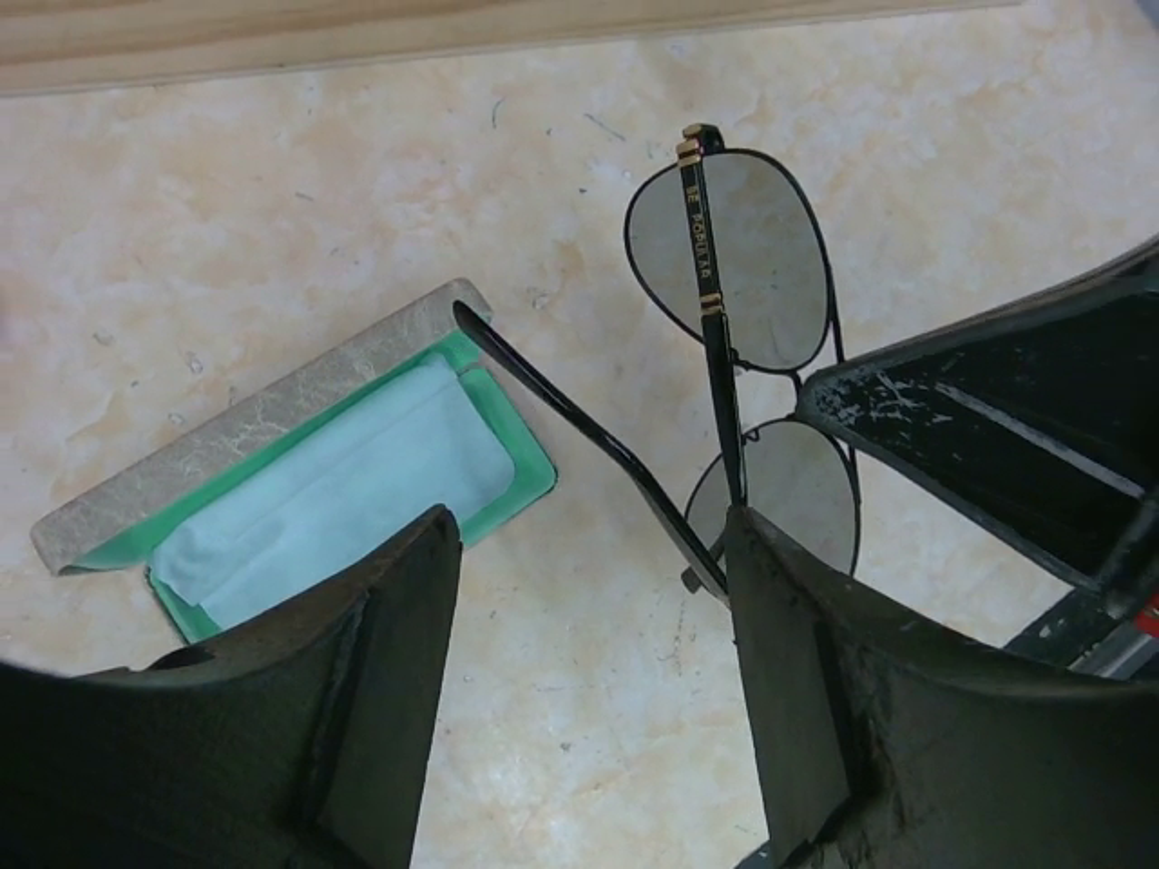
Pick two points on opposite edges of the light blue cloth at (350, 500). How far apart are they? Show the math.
Real span ≈ 13.6 cm
Edges: (196, 604), (479, 415)
Span in pixels = √((479 − 196)² + (604 − 415)²) = 340 px
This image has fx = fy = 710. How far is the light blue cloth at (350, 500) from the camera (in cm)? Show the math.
Depth = focal length × real span / span in pixels = 710 × 13.6 / 340 = 28.4 cm
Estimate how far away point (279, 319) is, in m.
0.31
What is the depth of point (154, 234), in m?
0.31
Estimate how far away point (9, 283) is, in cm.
29.5
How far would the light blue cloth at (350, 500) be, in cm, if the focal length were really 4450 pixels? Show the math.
Depth = focal length × real span / span in pixels = 4450 × 13.6 / 340 = 178.0 cm
